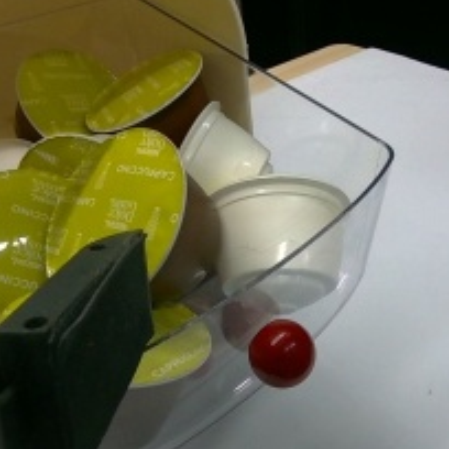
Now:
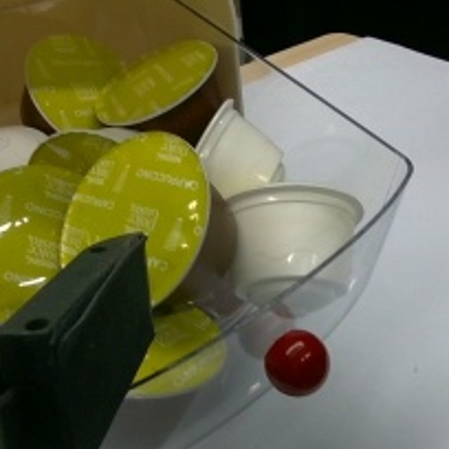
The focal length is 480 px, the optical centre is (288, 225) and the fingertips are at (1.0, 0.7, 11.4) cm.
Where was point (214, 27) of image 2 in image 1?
[205, 38]
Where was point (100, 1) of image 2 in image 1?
[90, 13]
